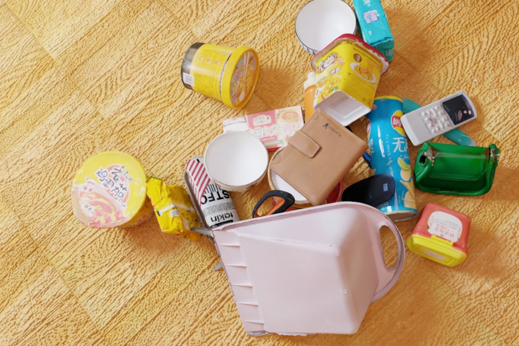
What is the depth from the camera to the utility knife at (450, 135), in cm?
100.7
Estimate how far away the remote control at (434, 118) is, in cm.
97.2
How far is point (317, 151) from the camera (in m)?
0.884
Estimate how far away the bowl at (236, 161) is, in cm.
98.6
